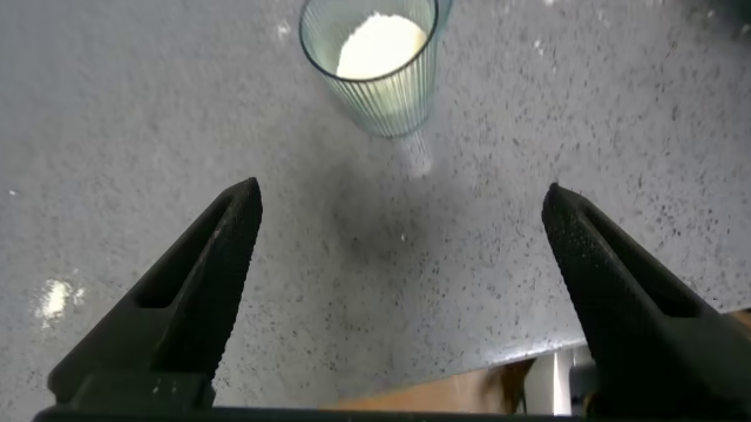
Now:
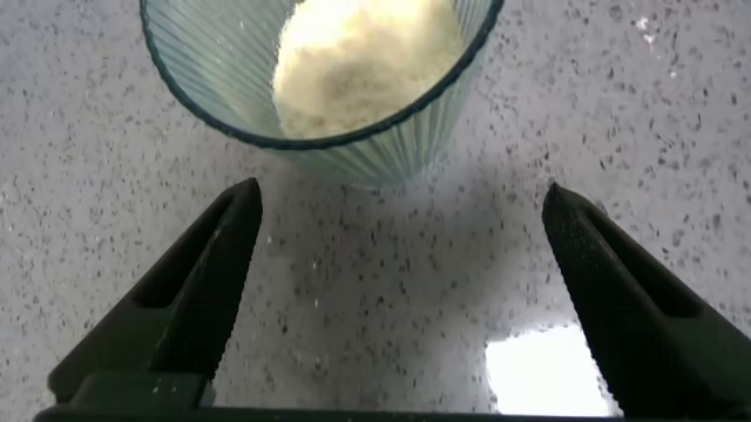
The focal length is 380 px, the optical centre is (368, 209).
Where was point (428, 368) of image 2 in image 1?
[419, 235]
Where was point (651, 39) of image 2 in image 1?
[542, 52]
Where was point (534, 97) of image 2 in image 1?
[479, 85]
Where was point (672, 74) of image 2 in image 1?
[554, 70]
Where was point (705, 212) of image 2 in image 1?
[572, 143]
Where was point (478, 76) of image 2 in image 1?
[447, 74]
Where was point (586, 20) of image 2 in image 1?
[507, 43]
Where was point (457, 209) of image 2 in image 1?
[435, 146]
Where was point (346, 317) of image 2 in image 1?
[372, 209]
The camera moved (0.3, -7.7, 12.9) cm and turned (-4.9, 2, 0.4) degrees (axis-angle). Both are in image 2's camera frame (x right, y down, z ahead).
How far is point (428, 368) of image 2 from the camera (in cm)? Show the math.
In image 1: (419, 235)
Lens distortion: small
Without the rotation = (419, 235) rotated by (4.9, -2, -0.4) degrees = (406, 202)
Disparity in y = 202 - 368 = -166 px
Pixels from centre = 202 - 209 = -7 px
Depth = (focal length * move down - pixels from centre * move ahead) / disparity = (380 * (-7.7) - (-7) * 12.9) / (-166) = (-2926 - (-90.3)) / (-166) = -2835.7 / (-166) = 17.1 cm
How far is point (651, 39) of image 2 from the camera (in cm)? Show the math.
In image 1: (542, 52)
Lens distortion: small
Without the rotation = (542, 52) rotated by (4.9, -2, -0.4) degrees = (532, 14)
Disparity in x = 532 - 651 = -119 px
Pixels from centre = 532 - 368 = 164 px
Depth = (focal length * move right - pixels from centre * move ahead) / disparity = (380 * 0.3 - 164 * 12.9) / (-119) = (114 - 2115.6) / (-119) = -2001.6 / (-119) = 16.8 cm
